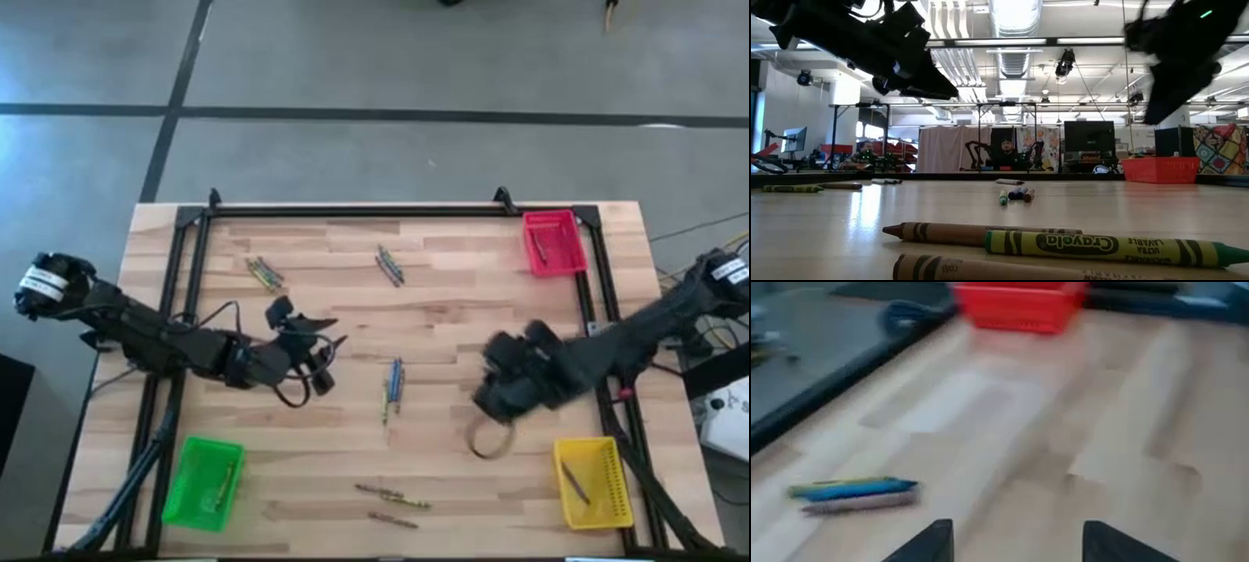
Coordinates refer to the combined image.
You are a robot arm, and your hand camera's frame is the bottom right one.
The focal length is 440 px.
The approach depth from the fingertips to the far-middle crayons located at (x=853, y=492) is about 21.9 centimetres.
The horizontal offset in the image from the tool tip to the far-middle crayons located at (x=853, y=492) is 10.9 centimetres to the left.
